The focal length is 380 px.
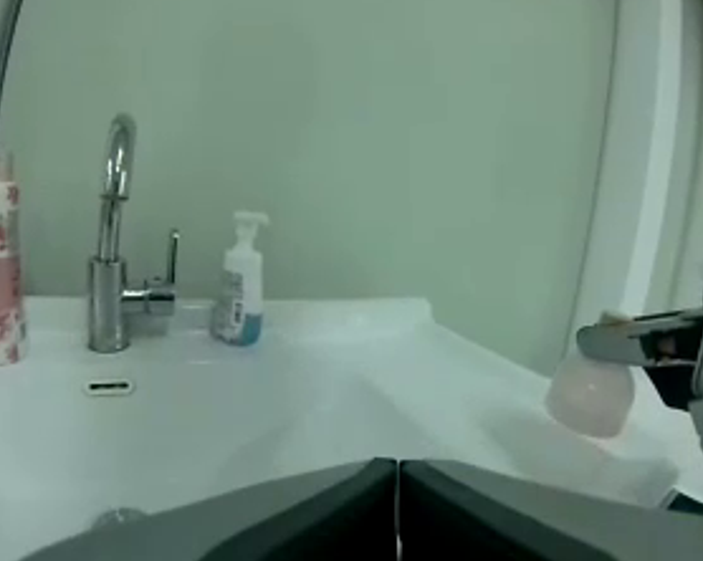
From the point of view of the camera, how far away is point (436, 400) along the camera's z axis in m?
0.442

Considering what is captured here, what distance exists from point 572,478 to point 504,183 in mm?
824

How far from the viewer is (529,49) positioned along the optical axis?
2.916 ft

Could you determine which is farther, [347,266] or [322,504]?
[347,266]

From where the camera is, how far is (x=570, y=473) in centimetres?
29.9

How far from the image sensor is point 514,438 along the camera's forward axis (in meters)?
0.364

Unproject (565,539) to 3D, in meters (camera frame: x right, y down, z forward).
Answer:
(0.040, 0.051, 0.059)

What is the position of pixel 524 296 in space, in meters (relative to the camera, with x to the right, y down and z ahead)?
(0.530, 0.051, 1.095)

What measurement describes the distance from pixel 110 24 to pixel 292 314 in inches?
22.06

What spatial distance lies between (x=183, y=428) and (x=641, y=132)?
147.4 centimetres

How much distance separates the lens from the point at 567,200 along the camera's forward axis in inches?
43.42

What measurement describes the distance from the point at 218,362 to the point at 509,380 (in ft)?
1.263

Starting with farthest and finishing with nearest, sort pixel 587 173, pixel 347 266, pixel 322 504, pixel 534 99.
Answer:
pixel 587 173 > pixel 534 99 > pixel 347 266 > pixel 322 504

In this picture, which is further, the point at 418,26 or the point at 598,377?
the point at 418,26

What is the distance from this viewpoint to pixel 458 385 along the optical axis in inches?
18.89

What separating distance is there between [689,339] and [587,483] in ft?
0.555

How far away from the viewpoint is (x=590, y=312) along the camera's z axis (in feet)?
3.876

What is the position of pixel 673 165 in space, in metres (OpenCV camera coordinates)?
(1.486, -0.546, 1.373)

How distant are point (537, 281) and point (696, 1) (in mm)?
1997

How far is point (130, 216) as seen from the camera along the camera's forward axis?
0.596m

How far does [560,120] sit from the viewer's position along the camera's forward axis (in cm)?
100.8

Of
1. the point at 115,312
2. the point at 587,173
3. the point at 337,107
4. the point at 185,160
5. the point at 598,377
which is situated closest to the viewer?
the point at 598,377
